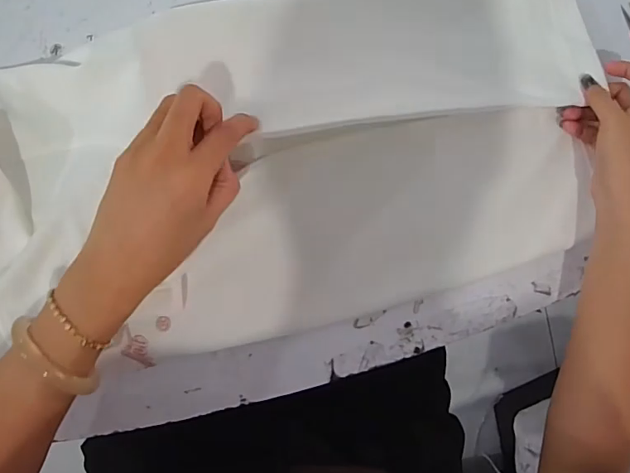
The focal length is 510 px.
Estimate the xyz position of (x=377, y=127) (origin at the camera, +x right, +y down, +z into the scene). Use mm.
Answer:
(48, -83, 381)

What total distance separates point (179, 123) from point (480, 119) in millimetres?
243

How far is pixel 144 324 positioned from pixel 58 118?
0.562 ft

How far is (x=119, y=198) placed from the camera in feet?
0.932

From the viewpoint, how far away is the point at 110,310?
0.931 feet

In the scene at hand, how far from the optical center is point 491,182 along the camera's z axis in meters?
0.400

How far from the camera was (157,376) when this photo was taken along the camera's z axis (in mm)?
381

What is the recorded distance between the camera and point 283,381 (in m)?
0.391

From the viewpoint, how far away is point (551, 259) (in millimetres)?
413

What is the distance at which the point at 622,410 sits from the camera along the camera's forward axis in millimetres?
324

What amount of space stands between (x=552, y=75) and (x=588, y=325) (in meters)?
0.215

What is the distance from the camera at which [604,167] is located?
349 mm

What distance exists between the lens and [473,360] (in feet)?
3.999

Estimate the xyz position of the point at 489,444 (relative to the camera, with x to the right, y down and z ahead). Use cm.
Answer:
(44.8, 54.7, 119.1)

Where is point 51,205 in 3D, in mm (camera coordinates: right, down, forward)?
(-206, -21, 359)
